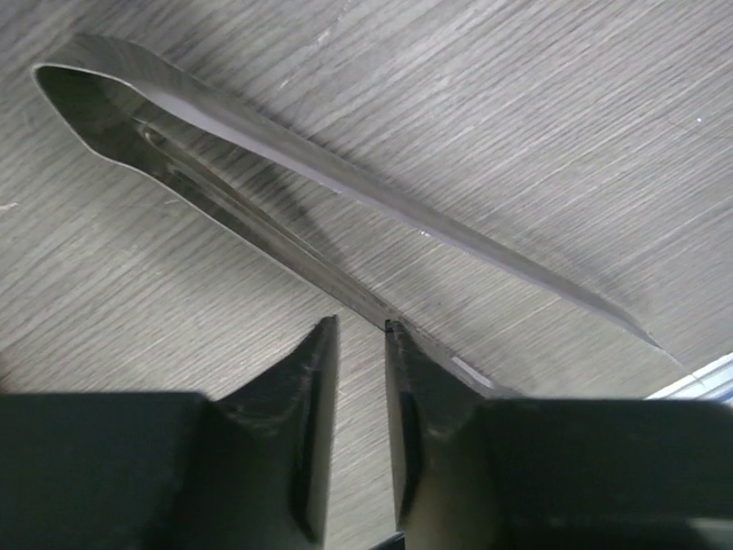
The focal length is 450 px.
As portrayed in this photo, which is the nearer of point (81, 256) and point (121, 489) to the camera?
point (121, 489)

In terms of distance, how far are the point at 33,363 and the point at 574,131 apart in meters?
0.204

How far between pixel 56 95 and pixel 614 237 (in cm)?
20.4

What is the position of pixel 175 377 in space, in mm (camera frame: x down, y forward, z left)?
(40, 175, 76)

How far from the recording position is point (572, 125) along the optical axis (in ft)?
0.505

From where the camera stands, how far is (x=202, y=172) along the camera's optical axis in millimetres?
129

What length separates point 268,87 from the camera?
0.394ft

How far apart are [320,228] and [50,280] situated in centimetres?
8.4

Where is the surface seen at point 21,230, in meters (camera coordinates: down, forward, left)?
(-0.012, 0.125, 0.098)

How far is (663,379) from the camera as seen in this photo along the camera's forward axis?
0.296 metres

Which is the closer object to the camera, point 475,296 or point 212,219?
point 212,219

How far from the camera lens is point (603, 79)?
0.479 ft

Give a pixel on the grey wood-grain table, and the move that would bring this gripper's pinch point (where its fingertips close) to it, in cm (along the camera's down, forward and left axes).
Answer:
(550, 103), offset (-7.4, -0.3, -6.3)

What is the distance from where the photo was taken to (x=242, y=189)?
0.445ft

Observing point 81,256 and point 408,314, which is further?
point 408,314

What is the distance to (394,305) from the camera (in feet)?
0.603

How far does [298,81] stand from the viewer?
12.1 centimetres

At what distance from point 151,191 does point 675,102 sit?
180mm
